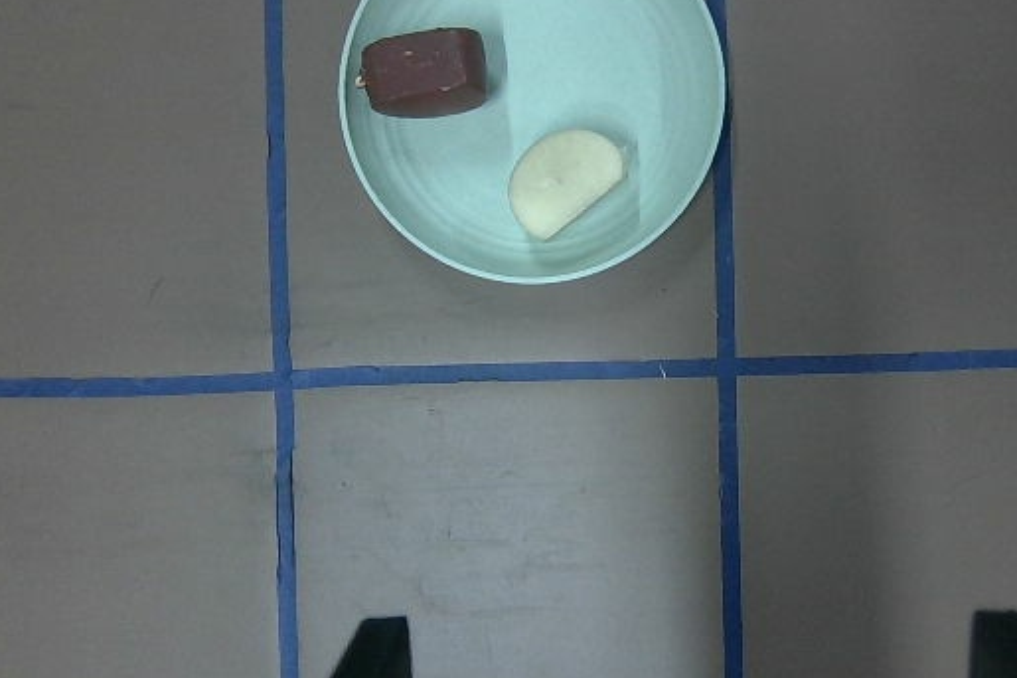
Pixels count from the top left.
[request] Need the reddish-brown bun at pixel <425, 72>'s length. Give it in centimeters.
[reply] 6.3 centimeters
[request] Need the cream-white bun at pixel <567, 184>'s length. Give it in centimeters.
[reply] 6.6 centimeters
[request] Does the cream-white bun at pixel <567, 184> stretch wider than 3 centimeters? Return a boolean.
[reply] true
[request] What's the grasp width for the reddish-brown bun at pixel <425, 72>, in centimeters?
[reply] 4.4 centimeters
